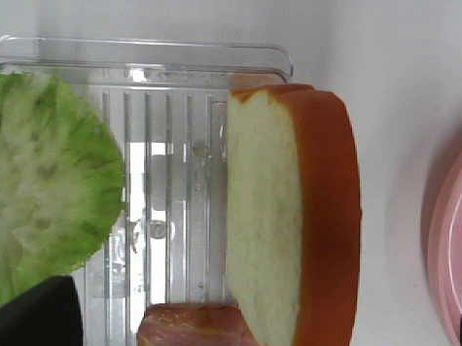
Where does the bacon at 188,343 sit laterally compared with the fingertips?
Left by 4.6 centimeters.

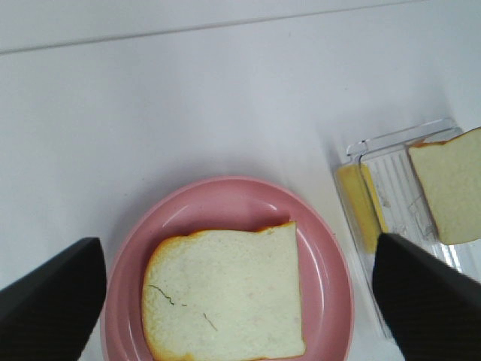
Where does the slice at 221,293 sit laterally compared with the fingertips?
Left by 1.2 centimeters.

